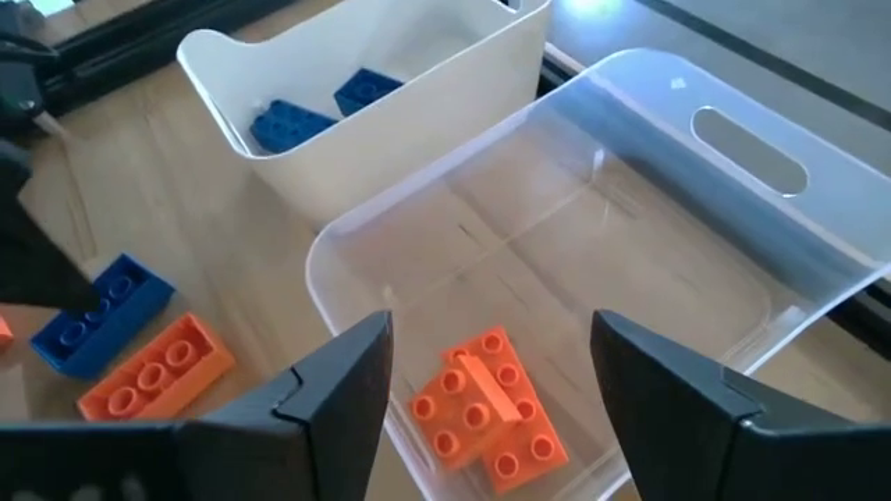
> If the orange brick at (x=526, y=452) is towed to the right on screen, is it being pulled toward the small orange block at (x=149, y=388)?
no
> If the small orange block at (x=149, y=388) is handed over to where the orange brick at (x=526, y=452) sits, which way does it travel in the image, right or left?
right
